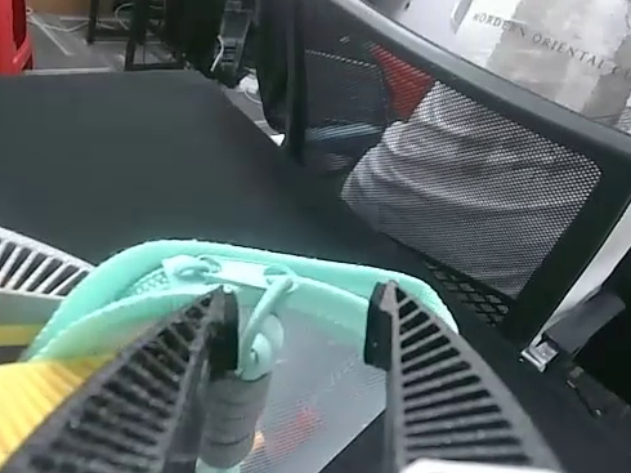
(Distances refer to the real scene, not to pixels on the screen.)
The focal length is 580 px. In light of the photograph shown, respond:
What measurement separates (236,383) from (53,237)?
14.98 inches

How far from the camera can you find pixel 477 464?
0.262 ft

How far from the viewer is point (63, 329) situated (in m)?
0.122

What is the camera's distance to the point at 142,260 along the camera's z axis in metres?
0.129

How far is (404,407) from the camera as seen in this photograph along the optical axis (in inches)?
3.58

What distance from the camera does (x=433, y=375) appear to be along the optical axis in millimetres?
98

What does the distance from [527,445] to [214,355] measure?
58 mm

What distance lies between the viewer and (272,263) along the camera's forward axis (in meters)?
0.144

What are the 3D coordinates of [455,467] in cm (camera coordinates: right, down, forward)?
(1.8, 3.0, 7.8)

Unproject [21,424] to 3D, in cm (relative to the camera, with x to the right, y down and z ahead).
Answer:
(-5.3, 3.4, 10.4)

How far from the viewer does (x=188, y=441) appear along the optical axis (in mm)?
95

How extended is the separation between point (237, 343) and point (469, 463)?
54 millimetres

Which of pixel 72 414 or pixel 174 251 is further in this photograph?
pixel 174 251

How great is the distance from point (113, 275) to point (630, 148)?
56.8cm

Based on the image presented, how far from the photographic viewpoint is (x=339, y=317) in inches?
5.64

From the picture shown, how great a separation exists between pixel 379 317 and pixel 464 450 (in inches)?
1.46

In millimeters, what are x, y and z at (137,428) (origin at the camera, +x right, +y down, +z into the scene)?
(-26, 28, 85)

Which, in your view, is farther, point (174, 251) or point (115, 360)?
point (174, 251)

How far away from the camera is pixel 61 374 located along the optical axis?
4.62 inches
